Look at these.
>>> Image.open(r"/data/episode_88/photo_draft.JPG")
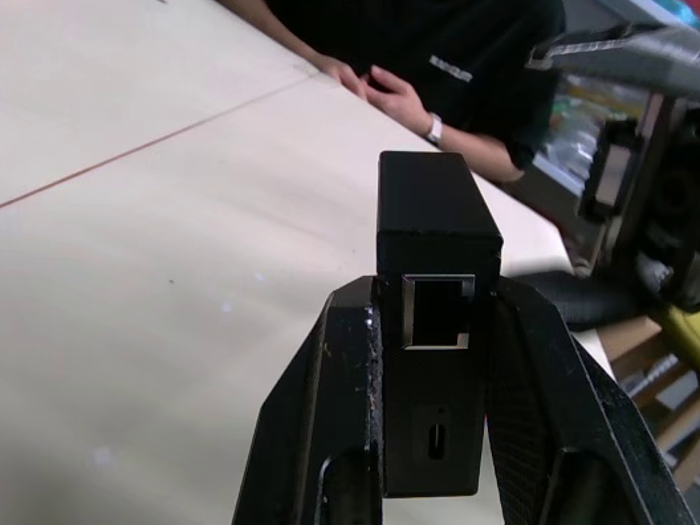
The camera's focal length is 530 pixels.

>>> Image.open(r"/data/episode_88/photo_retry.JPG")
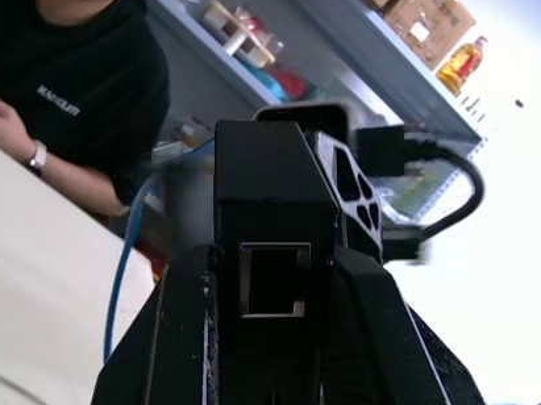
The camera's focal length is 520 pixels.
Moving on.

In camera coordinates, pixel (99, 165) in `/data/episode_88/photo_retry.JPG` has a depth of 35.1 inches.
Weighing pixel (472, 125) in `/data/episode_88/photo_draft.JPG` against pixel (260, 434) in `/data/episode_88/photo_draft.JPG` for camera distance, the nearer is pixel (260, 434) in `/data/episode_88/photo_draft.JPG`.
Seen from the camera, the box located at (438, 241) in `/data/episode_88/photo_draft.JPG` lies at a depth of 3.3 inches.
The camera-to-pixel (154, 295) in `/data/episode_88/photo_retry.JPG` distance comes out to 3.1 inches.
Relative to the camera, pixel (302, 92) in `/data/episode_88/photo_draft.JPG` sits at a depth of 25.1 inches.
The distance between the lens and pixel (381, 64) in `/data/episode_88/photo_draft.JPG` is 32.7 inches.
